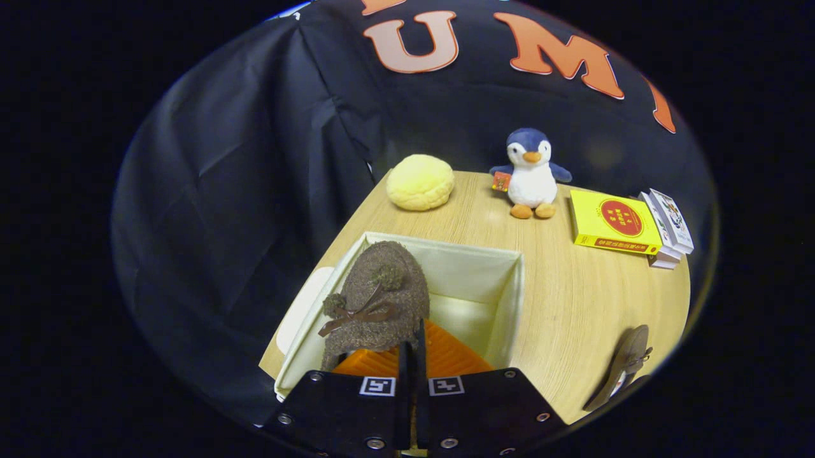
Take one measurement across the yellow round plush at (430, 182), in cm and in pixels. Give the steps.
Real span ≈ 15.8 cm
Endpoints: (386, 182), (454, 182)
Span in the image = 454 − 386 = 68 px
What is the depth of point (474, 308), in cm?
29.8
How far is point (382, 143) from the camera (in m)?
0.793
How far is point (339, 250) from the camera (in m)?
0.474
